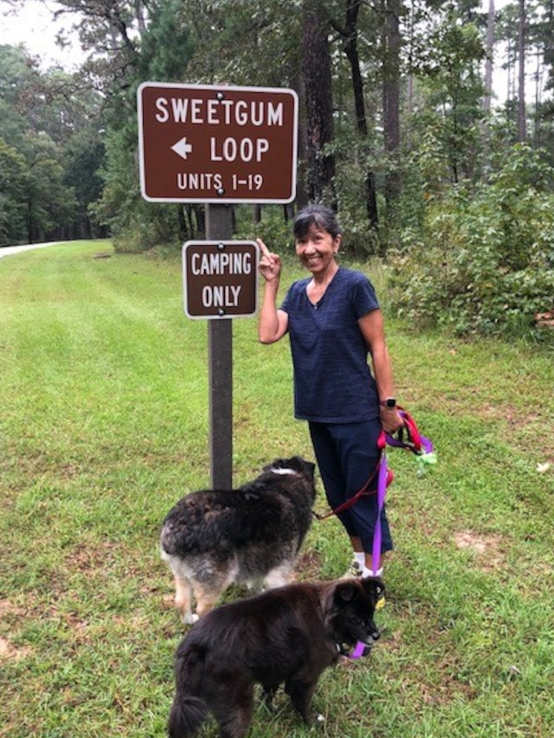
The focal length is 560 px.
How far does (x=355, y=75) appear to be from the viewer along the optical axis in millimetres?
12547

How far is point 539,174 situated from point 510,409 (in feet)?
12.9

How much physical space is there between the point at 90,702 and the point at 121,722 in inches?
7.2

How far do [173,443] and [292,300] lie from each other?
257cm

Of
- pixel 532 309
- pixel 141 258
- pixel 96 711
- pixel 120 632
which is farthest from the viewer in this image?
pixel 141 258

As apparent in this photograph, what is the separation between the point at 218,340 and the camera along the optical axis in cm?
279

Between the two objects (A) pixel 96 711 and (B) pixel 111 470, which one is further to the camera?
(B) pixel 111 470

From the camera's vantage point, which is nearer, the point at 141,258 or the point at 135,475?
the point at 135,475

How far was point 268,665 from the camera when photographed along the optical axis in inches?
75.9

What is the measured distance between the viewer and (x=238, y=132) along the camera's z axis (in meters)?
2.56

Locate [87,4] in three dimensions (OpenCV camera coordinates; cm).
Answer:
(-675, -1298, 2031)

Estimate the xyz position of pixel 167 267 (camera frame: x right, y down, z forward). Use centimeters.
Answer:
(-373, -346, 1914)

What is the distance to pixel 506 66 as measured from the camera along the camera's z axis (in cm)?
4157

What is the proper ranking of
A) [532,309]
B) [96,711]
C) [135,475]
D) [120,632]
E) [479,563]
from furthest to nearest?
1. [532,309]
2. [135,475]
3. [479,563]
4. [120,632]
5. [96,711]

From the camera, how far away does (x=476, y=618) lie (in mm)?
2733

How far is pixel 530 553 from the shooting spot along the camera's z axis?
3245 mm

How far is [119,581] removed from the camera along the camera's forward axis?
3.04 m

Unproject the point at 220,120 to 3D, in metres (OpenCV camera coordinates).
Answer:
(-0.25, -1.10, 2.52)

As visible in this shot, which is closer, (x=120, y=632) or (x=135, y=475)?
(x=120, y=632)

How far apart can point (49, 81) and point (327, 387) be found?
938 inches

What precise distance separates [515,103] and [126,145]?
86.5ft

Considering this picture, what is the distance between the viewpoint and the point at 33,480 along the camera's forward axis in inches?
165

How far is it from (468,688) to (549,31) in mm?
40537
